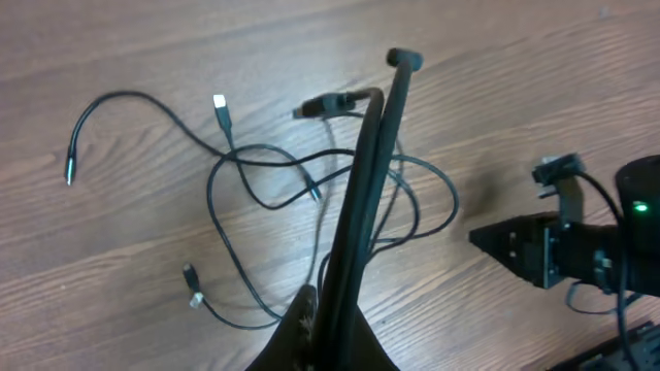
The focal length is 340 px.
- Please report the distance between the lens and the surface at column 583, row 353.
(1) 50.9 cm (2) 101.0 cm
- 1
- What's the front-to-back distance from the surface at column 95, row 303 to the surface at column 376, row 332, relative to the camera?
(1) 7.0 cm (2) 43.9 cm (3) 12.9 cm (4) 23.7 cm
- 1
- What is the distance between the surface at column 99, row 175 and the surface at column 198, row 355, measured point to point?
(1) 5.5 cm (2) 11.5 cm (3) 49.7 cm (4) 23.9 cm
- 4
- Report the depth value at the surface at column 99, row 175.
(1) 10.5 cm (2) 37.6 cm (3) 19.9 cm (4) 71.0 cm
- 2
